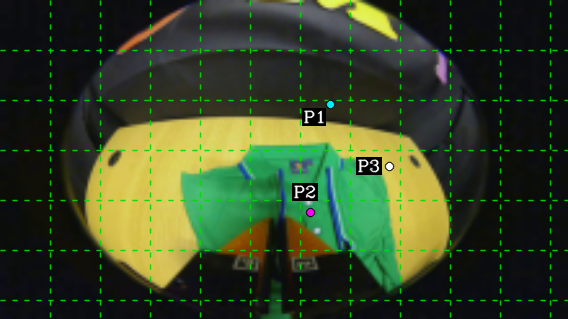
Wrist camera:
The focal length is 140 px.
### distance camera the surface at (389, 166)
245 millimetres

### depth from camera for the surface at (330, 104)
280 millimetres

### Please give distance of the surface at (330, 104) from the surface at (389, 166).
205 millimetres

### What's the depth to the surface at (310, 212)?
170 millimetres

